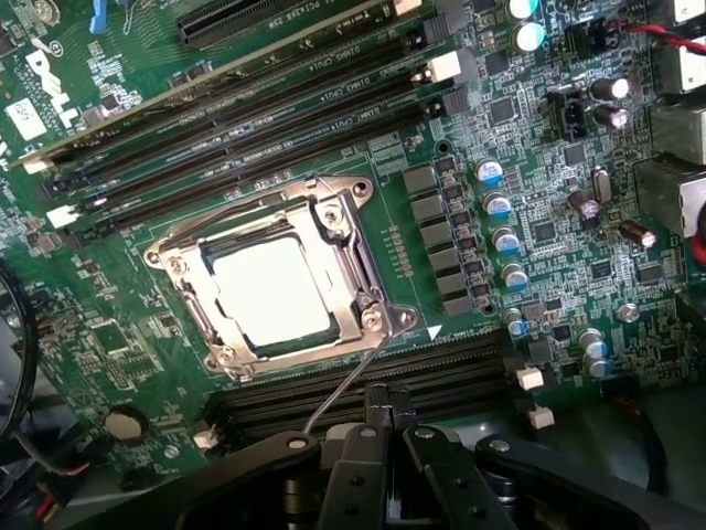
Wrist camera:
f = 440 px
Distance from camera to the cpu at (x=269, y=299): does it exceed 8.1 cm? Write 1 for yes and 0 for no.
1
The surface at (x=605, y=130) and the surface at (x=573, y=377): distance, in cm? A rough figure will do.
Roughly 10 cm in a straight line.
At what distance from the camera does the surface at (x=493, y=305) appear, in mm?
Depth: 173 mm.
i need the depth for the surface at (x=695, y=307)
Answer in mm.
Depth: 153 mm.
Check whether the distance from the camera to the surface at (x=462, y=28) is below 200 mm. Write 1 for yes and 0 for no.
1
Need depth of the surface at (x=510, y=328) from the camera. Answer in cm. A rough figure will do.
The depth is 17 cm.
